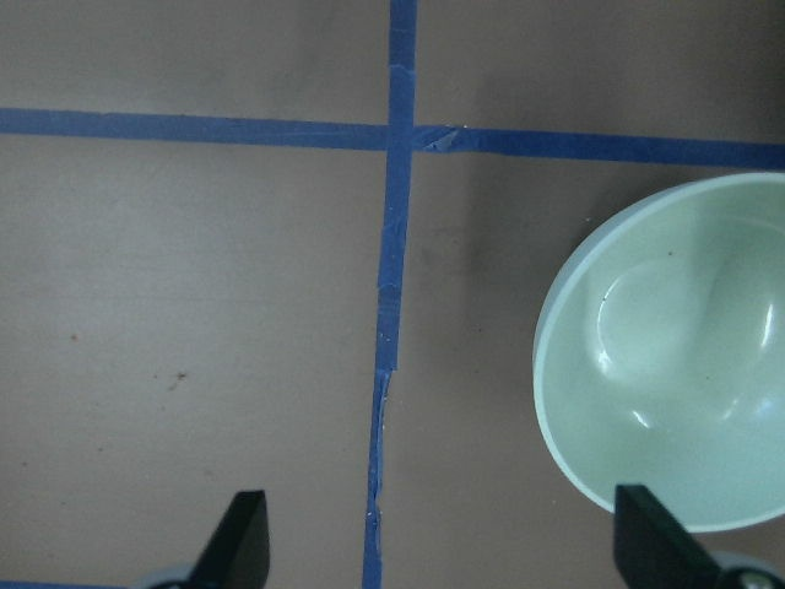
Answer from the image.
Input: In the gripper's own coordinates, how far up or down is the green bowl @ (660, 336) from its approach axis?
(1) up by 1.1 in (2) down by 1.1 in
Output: (1) up by 1.1 in
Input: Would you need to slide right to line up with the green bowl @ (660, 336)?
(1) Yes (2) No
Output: (1) Yes
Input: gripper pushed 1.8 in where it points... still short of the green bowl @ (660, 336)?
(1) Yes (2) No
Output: (1) Yes
